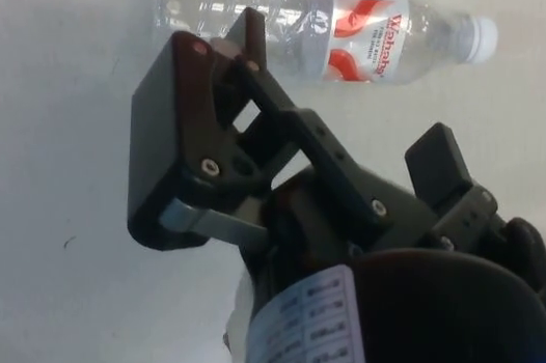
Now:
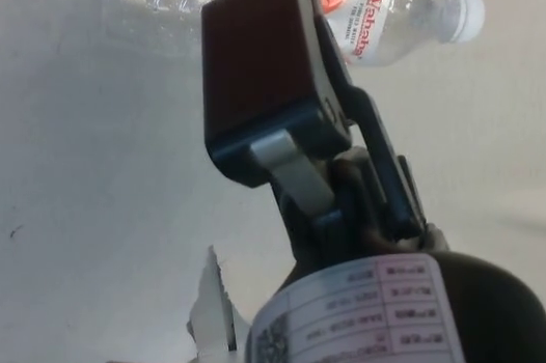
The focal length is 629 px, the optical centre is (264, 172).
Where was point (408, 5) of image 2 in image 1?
[425, 28]
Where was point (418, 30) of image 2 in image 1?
[435, 51]
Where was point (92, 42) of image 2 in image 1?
[143, 65]
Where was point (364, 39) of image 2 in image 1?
[385, 59]
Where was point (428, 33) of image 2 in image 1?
[444, 54]
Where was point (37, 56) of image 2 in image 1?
[95, 79]
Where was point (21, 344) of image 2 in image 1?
[69, 350]
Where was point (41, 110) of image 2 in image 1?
[95, 127]
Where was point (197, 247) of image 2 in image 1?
[234, 258]
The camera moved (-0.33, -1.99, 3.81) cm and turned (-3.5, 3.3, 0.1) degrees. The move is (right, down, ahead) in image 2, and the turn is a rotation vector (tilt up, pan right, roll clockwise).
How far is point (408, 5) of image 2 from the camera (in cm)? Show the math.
In image 1: (425, 28)
Lens distortion: small
With the camera's turn undone = (425, 28) rotated by (3.5, -3.3, -0.1) degrees = (389, -11)
Parallax in x = 389 - 408 = -19 px
Pixels from centre = 389 - 264 = 125 px
Depth = (focal length * move right - pixels from centre * move ahead) / parallax = (629 * (-0.33) - 125 * 3.81) / (-19) = (-207.57 - 476.25) / (-19) = -683.82 / (-19) = 36.0 cm
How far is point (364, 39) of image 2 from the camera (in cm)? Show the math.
In image 1: (385, 59)
Lens distortion: small
With the camera's turn undone = (385, 59) rotated by (3.5, -3.3, -0.1) degrees = (349, 20)
Parallax in y = 20 - 39 = -19 px
Pixels from centre = 20 - 172 = -152 px
Depth = (focal length * move down - pixels from centre * move ahead) / parallax = (629 * (-1.99) - (-152) * 3.81) / (-19) = (-1251.71 - (-579.12)) / (-19) = -672.59 / (-19) = 35.4 cm
